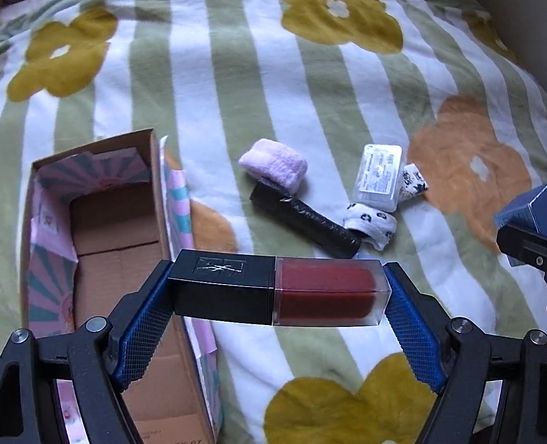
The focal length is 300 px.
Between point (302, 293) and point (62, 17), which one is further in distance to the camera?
point (62, 17)

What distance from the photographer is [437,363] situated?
0.06 metres

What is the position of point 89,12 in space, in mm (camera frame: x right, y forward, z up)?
(-359, 379, 388)

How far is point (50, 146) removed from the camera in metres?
0.33

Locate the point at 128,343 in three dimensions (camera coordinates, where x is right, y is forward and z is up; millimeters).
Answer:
(-39, 70, -34)

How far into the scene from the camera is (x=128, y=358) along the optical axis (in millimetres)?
67

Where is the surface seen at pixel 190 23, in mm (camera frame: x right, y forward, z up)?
(-148, 420, 342)

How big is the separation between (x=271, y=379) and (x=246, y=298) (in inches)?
9.79

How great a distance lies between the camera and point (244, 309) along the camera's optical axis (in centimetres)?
10.5

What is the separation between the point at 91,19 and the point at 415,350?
2.111 feet

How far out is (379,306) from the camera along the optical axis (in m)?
0.10

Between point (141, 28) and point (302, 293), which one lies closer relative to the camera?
point (302, 293)

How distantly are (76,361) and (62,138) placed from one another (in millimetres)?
402

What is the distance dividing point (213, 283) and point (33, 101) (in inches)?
18.34

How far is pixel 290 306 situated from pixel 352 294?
22 millimetres

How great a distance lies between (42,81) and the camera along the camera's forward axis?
0.34 m

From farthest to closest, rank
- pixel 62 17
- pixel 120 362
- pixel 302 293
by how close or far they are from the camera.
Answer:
pixel 62 17, pixel 302 293, pixel 120 362

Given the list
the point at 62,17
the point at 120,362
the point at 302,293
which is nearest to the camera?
the point at 120,362

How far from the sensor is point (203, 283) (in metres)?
0.10

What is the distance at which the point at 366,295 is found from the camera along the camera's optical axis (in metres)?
0.10

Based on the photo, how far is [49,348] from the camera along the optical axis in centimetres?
6.5

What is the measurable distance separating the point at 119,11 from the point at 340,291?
598 millimetres
